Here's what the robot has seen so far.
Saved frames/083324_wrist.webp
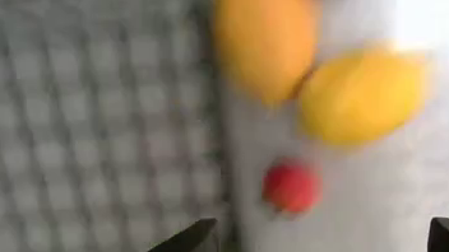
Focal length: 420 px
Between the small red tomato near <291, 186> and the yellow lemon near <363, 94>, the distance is 6.4 cm.
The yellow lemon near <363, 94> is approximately 4.5 cm in width.
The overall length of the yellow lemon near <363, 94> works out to 6.8 cm.
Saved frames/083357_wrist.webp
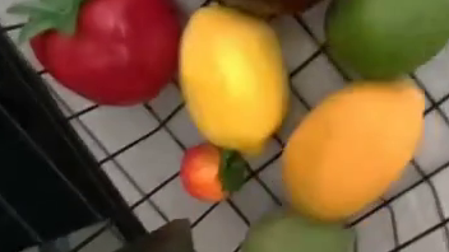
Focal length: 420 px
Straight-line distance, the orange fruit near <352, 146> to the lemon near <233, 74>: 6.0 cm.
